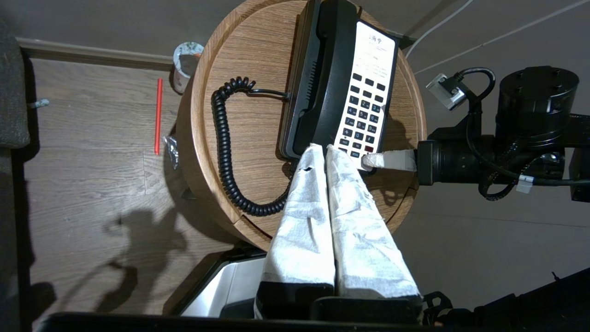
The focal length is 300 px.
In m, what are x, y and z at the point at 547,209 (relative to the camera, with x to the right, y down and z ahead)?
(0.630, 0.101, 0.750)

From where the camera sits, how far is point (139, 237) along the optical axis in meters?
0.86

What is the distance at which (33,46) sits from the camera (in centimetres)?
71.5

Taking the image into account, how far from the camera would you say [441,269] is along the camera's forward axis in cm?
102.4

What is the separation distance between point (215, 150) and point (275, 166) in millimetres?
85

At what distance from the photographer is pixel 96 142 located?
81.8 centimetres

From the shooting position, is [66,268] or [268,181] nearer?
[268,181]

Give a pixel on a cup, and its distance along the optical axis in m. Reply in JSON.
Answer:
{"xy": [186, 60], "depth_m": 0.782}

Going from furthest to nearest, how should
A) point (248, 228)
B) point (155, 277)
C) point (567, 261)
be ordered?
point (155, 277), point (567, 261), point (248, 228)

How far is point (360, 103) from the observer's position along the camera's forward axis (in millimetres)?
434

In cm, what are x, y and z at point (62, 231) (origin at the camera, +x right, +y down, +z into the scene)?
(-60.8, 15.9, 75.6)

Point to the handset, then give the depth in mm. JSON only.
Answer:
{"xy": [329, 69], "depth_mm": 368}

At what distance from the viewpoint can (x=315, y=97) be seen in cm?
39.1

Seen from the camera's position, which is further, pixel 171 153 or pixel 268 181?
pixel 171 153

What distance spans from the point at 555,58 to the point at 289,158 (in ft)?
2.49

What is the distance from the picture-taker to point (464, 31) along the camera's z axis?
0.75 m

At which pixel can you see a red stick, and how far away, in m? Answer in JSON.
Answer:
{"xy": [157, 115], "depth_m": 0.905}

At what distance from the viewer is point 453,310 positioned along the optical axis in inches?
26.85

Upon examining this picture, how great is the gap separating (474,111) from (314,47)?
213mm

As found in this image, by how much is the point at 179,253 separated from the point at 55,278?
0.31m
